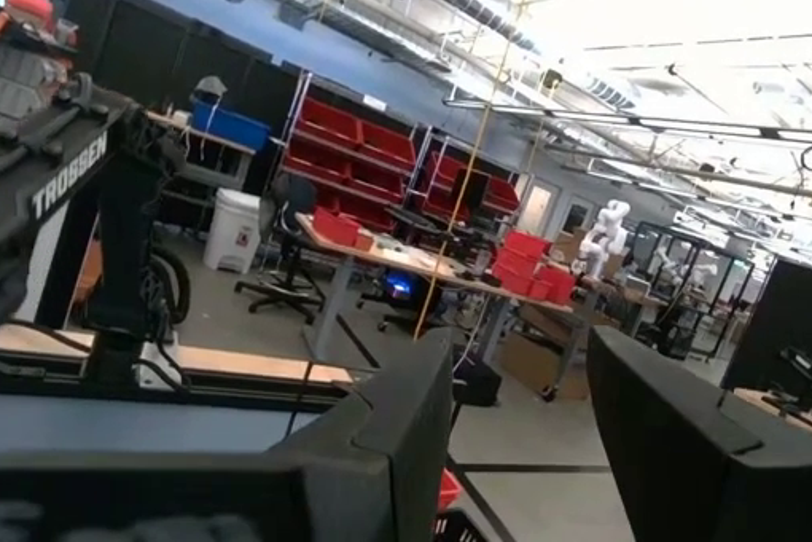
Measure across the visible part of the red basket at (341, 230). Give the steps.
Actual span ≈ 24.5 cm
Edges: (314, 219), (357, 237)
Apparent span = √((357 - 314)² + (237 - 219)²) = 47 px
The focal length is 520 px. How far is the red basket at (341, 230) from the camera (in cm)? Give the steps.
Depth = focal length · actual span / apparent span = 520 · 24.5 / 47 = 271.1 cm
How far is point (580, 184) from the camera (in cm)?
525.2
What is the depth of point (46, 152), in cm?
31.3
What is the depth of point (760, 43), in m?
3.70
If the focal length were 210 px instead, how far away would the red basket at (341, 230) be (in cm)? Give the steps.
Depth = focal length · actual span / apparent span = 210 · 24.5 / 47 = 109.5 cm
